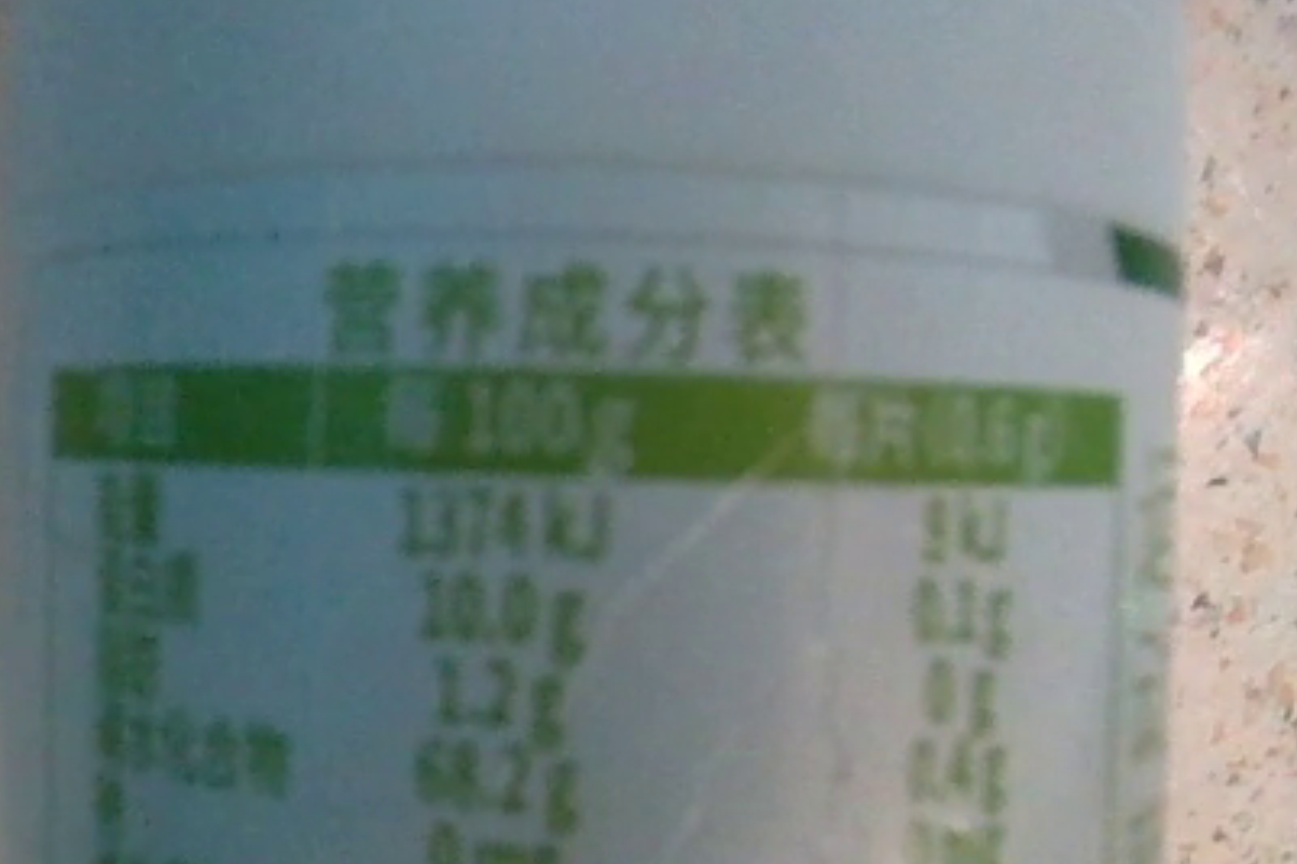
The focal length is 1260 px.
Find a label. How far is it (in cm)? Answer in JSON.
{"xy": [590, 700], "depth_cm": 4.4}
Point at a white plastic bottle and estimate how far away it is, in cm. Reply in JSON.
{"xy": [599, 205], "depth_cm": 4.4}
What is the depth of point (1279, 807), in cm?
15.0
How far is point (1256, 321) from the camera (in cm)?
13.0
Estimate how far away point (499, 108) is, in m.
0.044
